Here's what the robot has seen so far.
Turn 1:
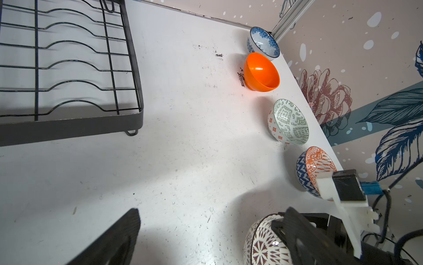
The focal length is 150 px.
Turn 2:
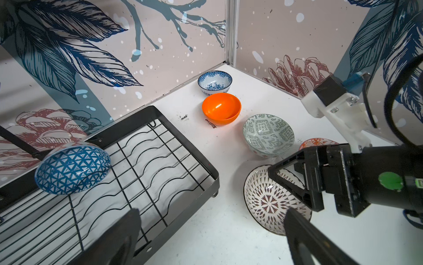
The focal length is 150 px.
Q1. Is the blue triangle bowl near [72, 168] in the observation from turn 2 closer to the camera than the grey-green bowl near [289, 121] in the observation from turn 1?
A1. yes

